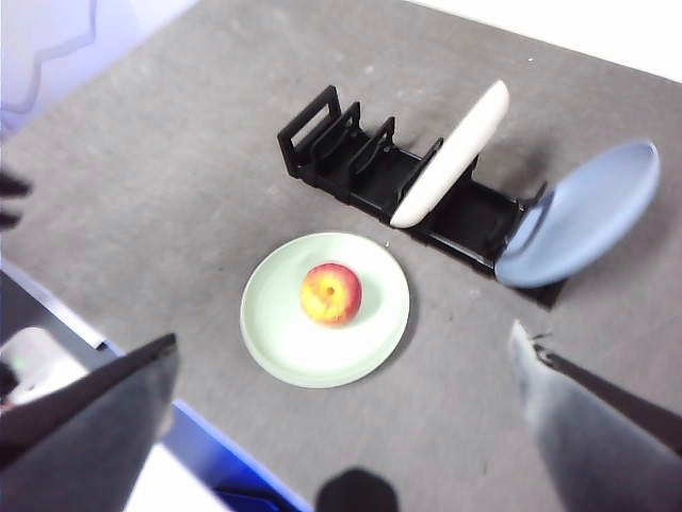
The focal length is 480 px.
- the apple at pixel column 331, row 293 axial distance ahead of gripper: 361 millimetres
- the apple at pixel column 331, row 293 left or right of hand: left
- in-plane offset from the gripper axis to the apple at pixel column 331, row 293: left by 18 millimetres, down by 159 millimetres
